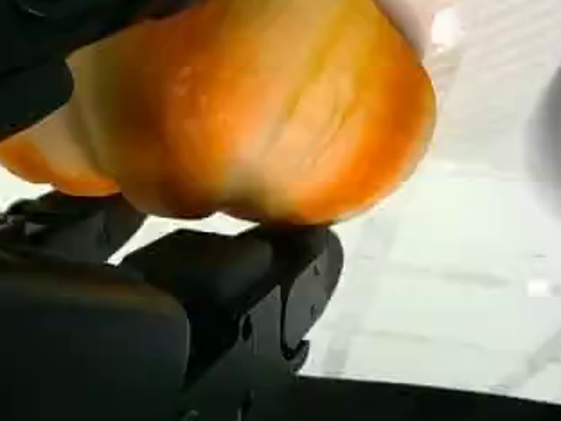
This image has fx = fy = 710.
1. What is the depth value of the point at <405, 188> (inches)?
8.3 in
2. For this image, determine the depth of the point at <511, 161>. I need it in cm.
18.9 cm
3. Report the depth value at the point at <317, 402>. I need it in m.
0.630 m
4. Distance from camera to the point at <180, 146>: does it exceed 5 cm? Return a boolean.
true
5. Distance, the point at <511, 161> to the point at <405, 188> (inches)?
1.3 in
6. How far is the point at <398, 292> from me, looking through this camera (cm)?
28.9 cm
